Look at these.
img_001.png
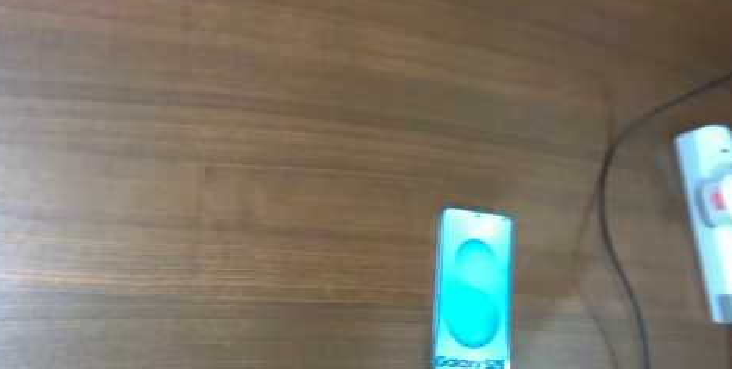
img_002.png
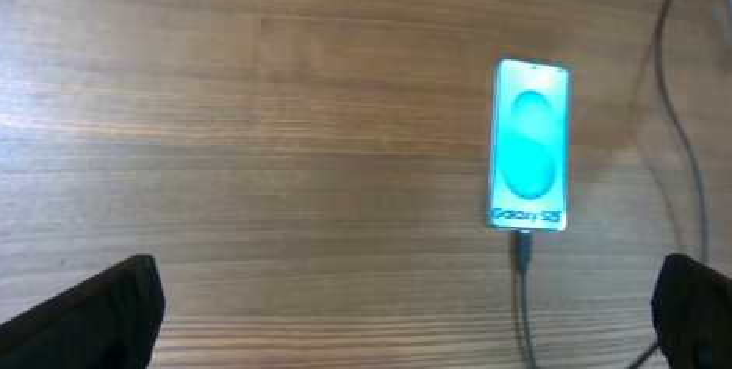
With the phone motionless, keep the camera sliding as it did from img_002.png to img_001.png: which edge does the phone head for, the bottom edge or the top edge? the bottom edge
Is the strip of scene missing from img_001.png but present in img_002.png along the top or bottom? bottom
